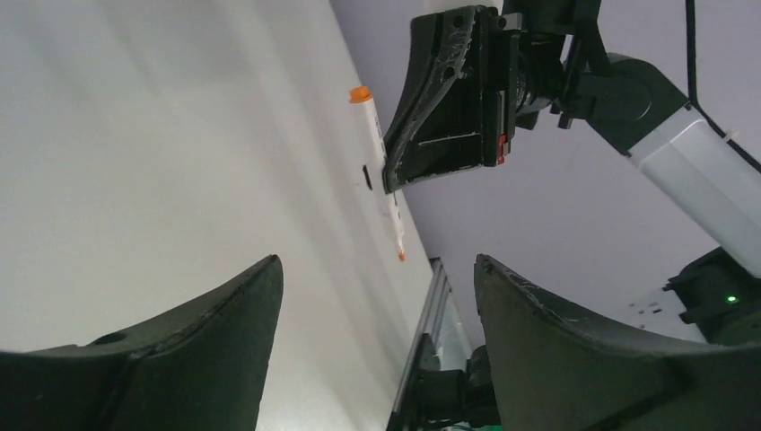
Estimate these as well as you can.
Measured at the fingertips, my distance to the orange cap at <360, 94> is nine centimetres.
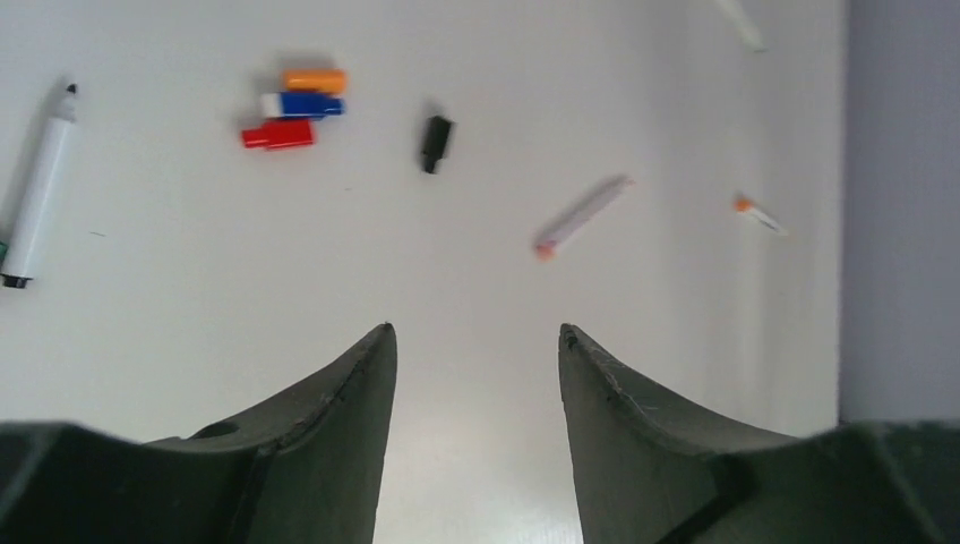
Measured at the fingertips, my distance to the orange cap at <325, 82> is eighteen centimetres.
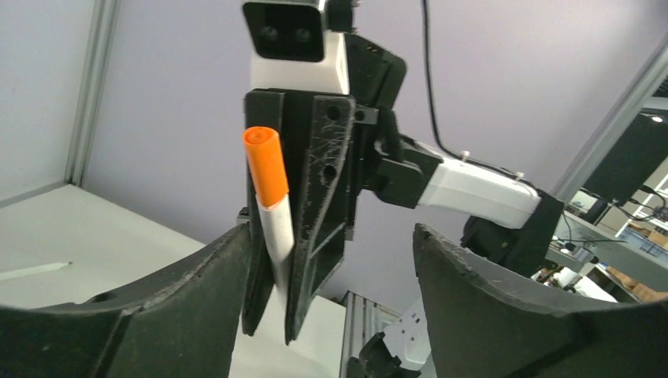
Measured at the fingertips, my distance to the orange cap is five centimetres.
